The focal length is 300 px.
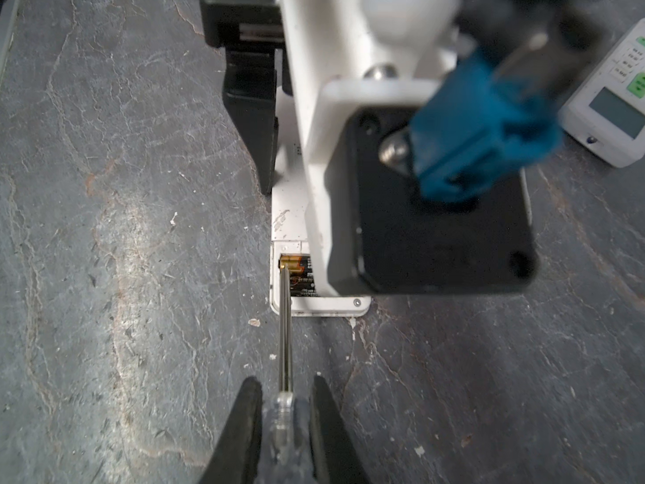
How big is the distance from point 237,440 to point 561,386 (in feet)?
0.633

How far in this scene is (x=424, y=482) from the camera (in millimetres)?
156

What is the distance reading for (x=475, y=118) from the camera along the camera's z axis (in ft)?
0.127

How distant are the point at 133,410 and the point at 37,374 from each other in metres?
0.051

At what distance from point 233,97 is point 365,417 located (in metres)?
0.154

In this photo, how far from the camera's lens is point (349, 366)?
165 mm

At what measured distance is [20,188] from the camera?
0.157 m

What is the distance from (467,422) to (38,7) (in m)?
0.389

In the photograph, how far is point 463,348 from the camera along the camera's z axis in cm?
18.0

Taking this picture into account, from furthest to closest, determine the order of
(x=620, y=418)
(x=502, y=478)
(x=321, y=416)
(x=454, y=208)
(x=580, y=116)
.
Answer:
(x=580, y=116)
(x=620, y=418)
(x=502, y=478)
(x=321, y=416)
(x=454, y=208)

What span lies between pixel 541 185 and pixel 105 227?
285 mm

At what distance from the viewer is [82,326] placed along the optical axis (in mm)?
144

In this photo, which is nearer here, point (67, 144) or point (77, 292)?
point (77, 292)

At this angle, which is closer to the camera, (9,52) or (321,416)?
(321,416)

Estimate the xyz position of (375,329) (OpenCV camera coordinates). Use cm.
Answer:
(2.8, 4.5, 17.3)

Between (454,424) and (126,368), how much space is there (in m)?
0.170

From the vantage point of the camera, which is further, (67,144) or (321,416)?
(67,144)

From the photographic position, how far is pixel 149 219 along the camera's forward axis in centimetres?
16.6

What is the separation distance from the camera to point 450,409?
0.169 m

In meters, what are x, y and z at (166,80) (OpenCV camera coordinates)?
(-0.112, -0.109, 0.196)

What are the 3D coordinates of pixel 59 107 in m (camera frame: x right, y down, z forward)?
(-0.177, -0.085, 0.176)

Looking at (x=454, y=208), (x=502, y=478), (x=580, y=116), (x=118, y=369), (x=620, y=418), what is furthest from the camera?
(x=580, y=116)

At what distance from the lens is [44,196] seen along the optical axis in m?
0.158
